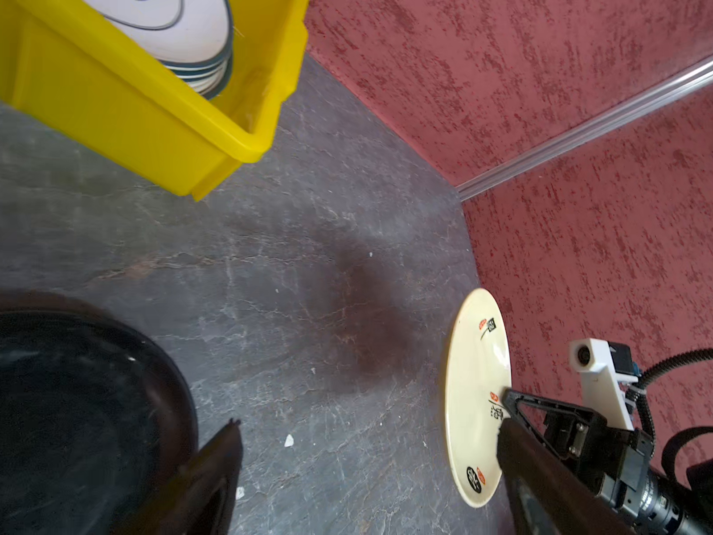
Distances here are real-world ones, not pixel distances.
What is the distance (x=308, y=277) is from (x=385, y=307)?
0.134 meters

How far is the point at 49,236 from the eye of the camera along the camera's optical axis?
0.183 metres

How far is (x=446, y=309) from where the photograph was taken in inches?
22.16

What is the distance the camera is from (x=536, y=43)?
0.501 meters

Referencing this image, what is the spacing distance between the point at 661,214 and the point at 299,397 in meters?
0.801

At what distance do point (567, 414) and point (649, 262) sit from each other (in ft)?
1.821

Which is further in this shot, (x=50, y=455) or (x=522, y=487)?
(x=50, y=455)

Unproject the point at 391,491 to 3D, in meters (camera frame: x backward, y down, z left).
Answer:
(-0.326, 0.228, -0.039)

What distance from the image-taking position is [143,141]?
201 mm

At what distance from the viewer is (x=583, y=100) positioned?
637mm

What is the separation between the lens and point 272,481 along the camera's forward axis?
235 millimetres

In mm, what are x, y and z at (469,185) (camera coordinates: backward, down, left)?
(-875, -228, -338)

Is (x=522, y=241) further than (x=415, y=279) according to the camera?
Yes

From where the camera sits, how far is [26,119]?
0.628 ft

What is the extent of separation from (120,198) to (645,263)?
0.873 m

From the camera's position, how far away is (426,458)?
1.269ft

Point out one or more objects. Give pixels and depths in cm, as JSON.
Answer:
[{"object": "black plate", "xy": [38, 417], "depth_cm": 15.5}, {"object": "yellow plastic bin", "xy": [131, 121], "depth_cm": 18.9}, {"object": "cream plate", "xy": [473, 393], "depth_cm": 26.1}]
